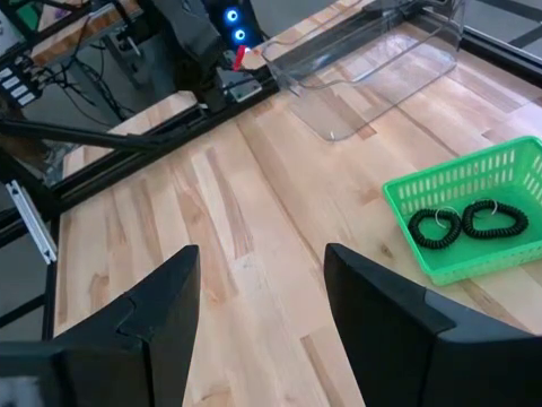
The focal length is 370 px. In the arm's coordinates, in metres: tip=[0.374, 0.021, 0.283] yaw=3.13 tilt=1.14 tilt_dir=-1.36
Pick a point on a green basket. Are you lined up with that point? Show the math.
Green basket: at (515, 174)
Where the gripper would land if lowered straight down: below the picture
Offset right in the picture ≈ 0.184 m
Offset up in the picture ≈ 0.222 m
Picture right, in the arm's axes = (cos(yaw), sin(yaw)) = (cos(3.13), sin(3.13)) = (-1.000, 0.012)
Picture up, in the arm's axes = (-sin(yaw), cos(yaw)) = (-0.012, -1.000)
Move = offset right * picture right + offset up * picture up = 0.184 * (-1.000, 0.012) + 0.222 * (-0.012, -1.000) = (-0.187, -0.220) m
Goal = tip + move = (0.374, 0.021) + (-0.187, -0.220) = (0.187, -0.199) m
Length of the move = sqrt((-0.187)^2 + (-0.220)^2) = 0.289 m
Lined up (within 0.02 m)? 0.289 >= 0.02, so no
